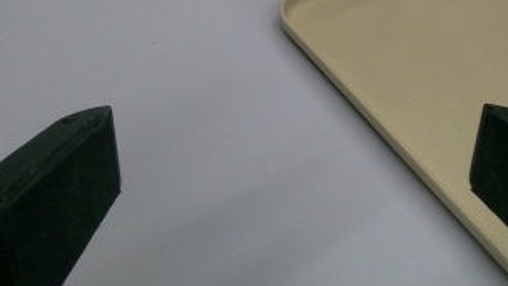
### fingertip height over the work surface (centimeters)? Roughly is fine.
The drop is 8 cm.

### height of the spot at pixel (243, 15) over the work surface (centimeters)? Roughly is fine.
It's 0 cm up.

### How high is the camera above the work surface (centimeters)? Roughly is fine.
It's 17 cm up.

